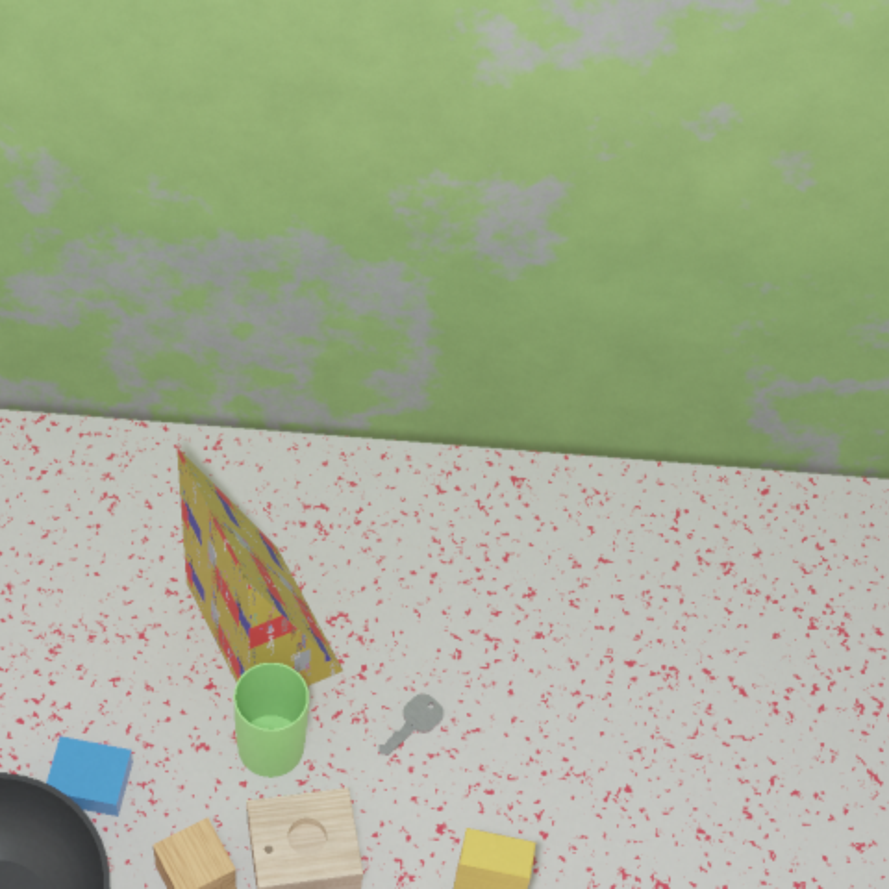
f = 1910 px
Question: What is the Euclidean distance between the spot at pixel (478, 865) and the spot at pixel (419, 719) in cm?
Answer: 13.5

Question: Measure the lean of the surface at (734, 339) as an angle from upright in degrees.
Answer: 0

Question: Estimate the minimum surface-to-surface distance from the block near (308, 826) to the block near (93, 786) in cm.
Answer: 7.5

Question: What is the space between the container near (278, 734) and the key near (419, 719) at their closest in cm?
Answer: 4.5

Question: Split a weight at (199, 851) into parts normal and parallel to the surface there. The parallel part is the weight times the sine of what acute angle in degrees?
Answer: 0

